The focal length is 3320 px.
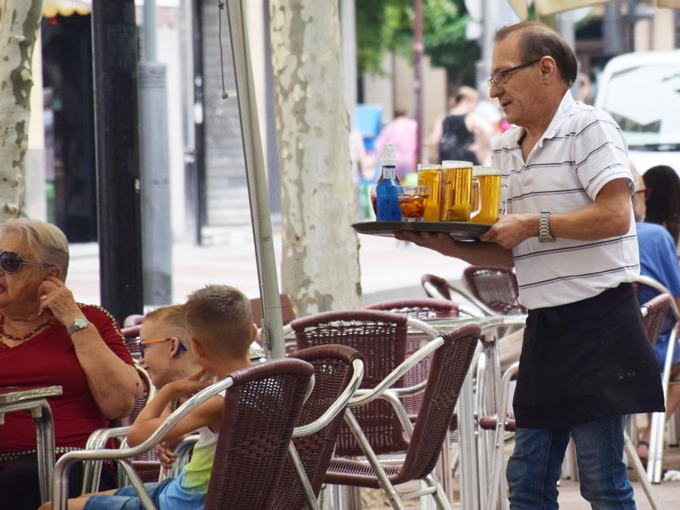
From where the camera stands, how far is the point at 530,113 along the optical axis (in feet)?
30.0

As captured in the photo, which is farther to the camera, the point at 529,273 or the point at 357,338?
the point at 357,338

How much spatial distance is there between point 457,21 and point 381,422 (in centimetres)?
6524

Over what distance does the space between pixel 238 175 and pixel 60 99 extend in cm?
629

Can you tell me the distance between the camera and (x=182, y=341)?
32.4ft

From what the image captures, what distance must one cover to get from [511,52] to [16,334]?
81.7 inches

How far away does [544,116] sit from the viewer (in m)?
9.14

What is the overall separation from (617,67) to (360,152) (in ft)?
55.3

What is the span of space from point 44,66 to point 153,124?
2435 centimetres

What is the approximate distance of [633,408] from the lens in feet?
29.4

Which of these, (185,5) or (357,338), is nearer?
(357,338)

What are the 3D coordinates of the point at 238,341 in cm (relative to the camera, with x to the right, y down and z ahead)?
(-27, 23, 883)

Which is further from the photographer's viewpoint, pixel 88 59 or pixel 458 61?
pixel 458 61

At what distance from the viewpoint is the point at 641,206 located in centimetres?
1591

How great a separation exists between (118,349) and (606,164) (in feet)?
6.79

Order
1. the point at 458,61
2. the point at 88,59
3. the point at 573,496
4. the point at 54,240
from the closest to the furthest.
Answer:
the point at 54,240, the point at 573,496, the point at 88,59, the point at 458,61

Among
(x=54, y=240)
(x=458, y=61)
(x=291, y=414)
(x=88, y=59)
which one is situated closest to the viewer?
(x=291, y=414)

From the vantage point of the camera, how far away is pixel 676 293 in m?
15.4

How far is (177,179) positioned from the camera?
49527 mm

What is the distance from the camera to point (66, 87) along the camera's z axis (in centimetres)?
4623

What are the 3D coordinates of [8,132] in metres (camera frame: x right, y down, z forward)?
(-1.34, -0.49, 13.42)

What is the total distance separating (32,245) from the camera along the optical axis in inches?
402

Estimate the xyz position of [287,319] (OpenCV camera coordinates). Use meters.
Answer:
(-0.21, 0.26, 13.25)
